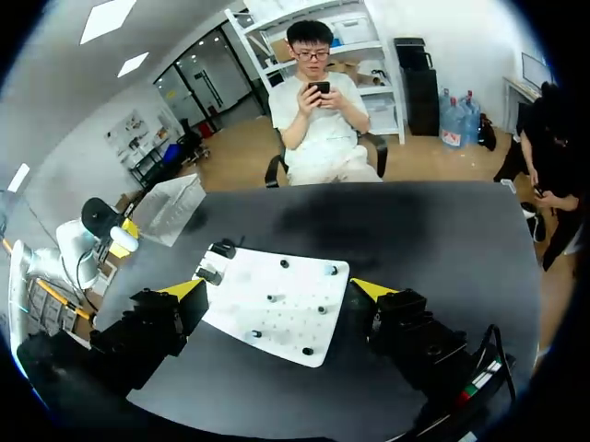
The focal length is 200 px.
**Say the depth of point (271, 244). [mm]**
364 millimeters

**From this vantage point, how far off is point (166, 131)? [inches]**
151.4 inches

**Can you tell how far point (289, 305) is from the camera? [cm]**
26.1 centimeters

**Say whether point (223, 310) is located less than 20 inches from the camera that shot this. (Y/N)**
Y

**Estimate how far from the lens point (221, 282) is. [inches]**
13.2 inches

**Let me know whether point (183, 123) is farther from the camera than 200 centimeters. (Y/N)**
Y

